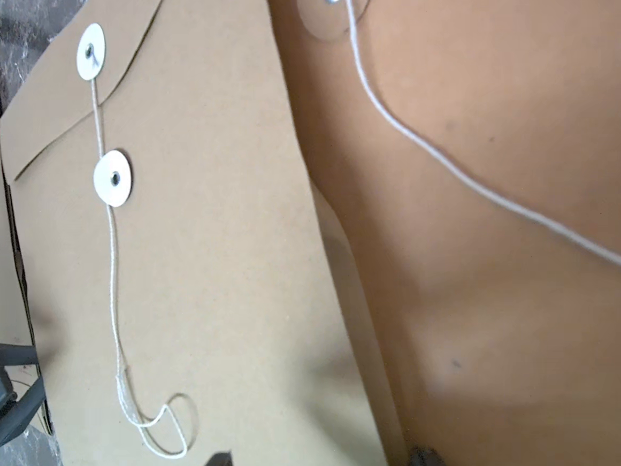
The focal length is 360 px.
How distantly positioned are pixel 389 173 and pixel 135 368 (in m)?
0.161

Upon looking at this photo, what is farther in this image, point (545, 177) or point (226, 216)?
point (226, 216)

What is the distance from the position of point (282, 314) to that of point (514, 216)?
70mm

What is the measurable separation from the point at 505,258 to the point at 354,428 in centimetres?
5.8

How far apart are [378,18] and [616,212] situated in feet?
0.214

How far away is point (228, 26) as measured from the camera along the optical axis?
12.0 centimetres

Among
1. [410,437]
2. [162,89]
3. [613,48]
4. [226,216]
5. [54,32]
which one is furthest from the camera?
[54,32]

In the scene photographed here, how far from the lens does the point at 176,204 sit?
5.80 inches

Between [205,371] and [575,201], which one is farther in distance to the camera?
[205,371]

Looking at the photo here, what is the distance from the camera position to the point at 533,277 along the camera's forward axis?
7.1cm

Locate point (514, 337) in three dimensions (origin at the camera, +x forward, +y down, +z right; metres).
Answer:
(0.073, 0.021, 0.043)

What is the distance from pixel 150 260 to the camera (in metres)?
0.164

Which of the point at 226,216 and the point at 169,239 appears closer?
the point at 226,216

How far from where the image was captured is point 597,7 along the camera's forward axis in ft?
0.213

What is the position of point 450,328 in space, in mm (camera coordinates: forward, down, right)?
(82, 21, 33)

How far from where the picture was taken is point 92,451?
0.225m

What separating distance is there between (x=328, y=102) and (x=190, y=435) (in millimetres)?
139

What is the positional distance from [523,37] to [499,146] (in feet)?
0.063

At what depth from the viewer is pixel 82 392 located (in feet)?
0.741

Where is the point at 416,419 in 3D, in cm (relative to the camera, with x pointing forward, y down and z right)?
(8.9, 4.5, 2.8)

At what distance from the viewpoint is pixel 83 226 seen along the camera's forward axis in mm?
208

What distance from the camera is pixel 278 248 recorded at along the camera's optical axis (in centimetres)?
11.1

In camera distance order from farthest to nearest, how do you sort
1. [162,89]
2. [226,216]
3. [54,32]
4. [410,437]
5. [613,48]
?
[54,32]
[162,89]
[226,216]
[410,437]
[613,48]
